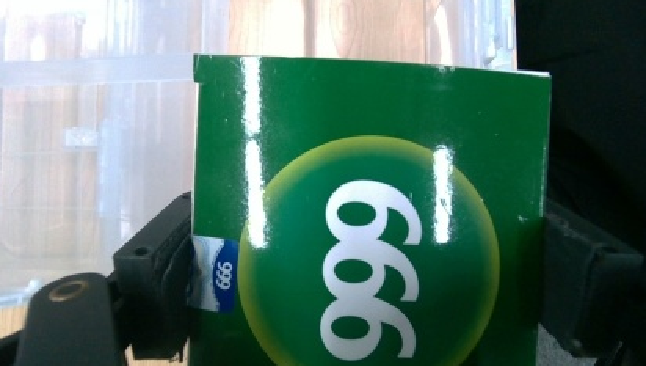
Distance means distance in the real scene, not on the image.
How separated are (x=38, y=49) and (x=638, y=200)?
528 mm

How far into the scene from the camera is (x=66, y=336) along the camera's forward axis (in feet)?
0.17

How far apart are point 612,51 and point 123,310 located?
340 millimetres

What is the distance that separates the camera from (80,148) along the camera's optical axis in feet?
0.96

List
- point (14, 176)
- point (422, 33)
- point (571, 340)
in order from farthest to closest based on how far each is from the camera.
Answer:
point (14, 176) → point (422, 33) → point (571, 340)

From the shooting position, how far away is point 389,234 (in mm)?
72

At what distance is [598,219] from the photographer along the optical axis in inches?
12.62

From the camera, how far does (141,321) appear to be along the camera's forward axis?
0.07m

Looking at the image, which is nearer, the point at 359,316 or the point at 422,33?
the point at 359,316

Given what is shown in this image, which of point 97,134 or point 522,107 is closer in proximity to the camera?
point 522,107

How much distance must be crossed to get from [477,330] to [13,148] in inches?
15.22

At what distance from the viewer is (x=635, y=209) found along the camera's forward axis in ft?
0.96

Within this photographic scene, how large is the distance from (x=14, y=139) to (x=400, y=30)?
34.6cm

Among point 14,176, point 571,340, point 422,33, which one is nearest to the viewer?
point 571,340

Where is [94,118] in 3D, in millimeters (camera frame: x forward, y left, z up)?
(291, 198, 56)

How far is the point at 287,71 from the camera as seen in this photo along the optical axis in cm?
7.2

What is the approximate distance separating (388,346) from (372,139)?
0.04 m

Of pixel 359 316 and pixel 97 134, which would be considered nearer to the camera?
pixel 359 316

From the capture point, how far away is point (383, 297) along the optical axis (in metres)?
0.07

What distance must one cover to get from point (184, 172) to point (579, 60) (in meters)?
0.33

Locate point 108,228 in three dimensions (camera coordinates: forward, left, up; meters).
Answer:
(0.285, 0.181, -0.039)

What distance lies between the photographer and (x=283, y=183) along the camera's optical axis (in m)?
0.07

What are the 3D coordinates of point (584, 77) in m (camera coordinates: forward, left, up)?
(0.263, -0.202, 0.081)
